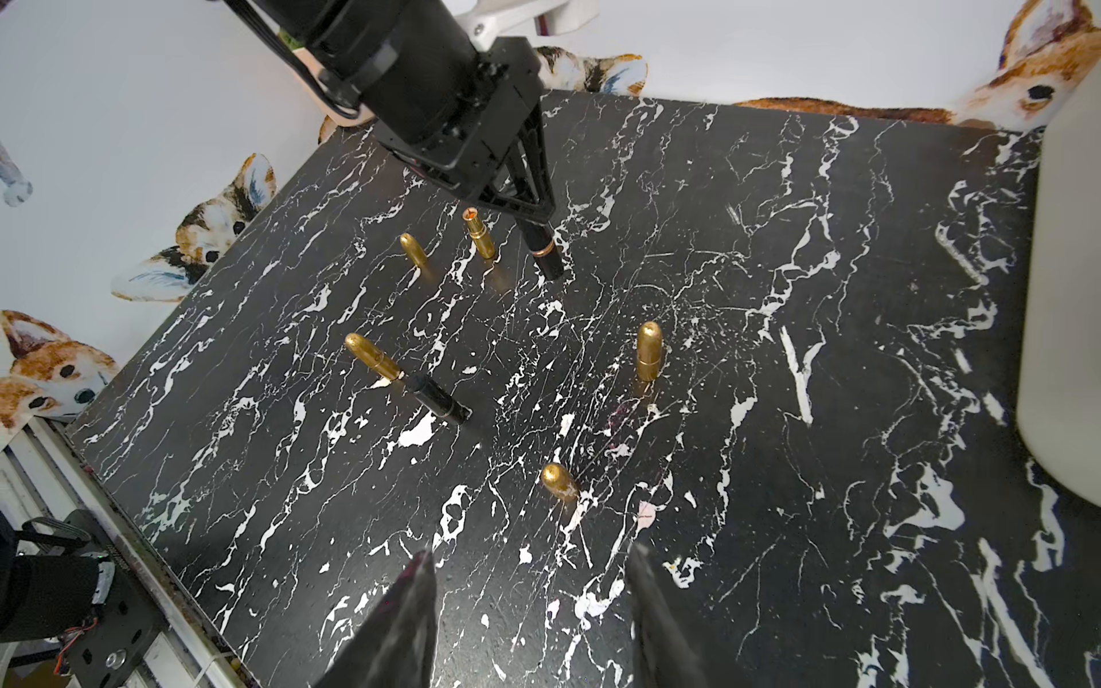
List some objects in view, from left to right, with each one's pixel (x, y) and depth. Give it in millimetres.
1. gold lipstick cap: [367, 352], 364 mm
2. gold lipstick cap: [412, 248], 456 mm
3. gold lipstick cap: [554, 476], 255 mm
4. gold lipstick cap: [649, 354], 300 mm

